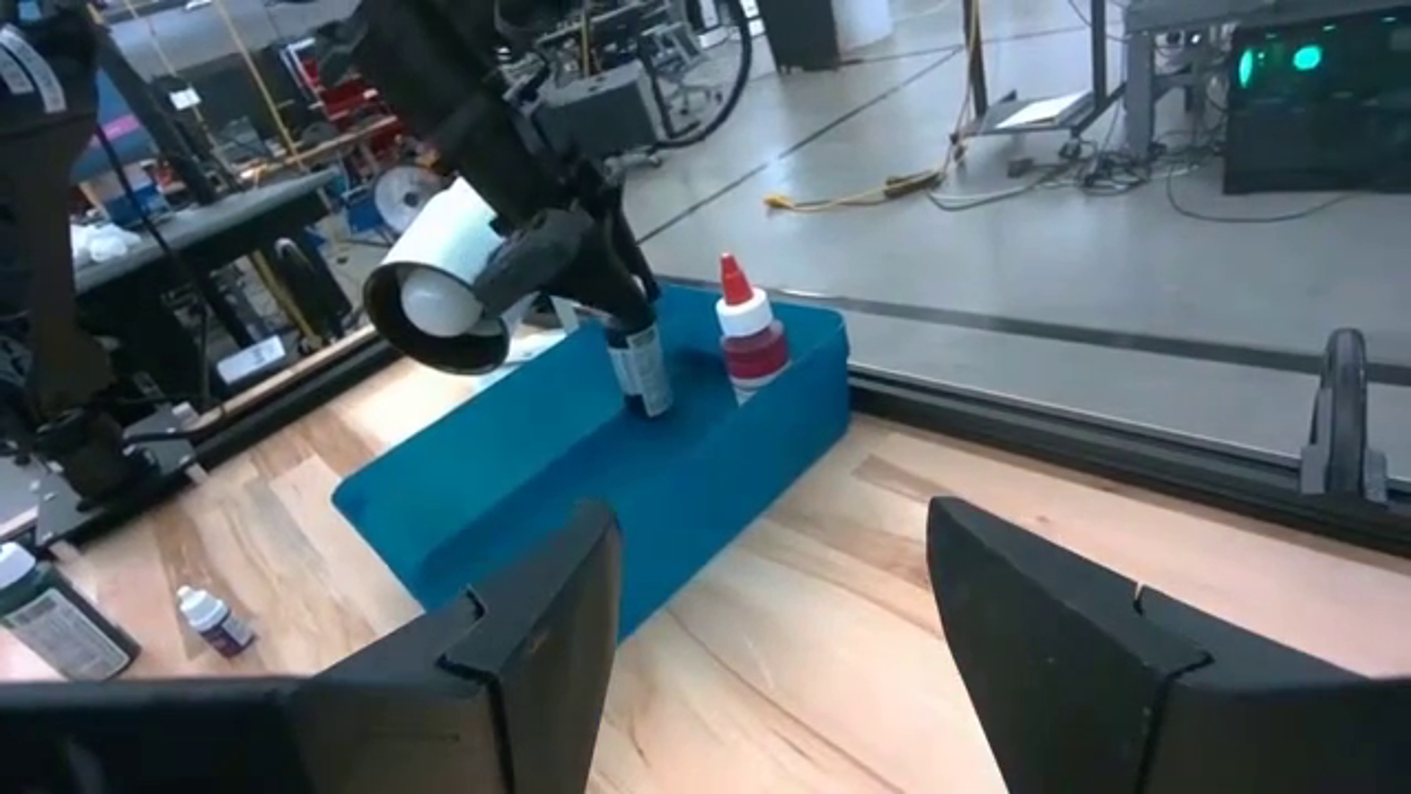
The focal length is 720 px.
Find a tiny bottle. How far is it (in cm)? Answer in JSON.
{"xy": [223, 629], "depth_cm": 40.6}
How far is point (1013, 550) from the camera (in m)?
0.085
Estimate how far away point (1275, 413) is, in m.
1.479
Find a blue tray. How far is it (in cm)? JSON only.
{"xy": [464, 497], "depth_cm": 44.7}
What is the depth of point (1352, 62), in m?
1.972
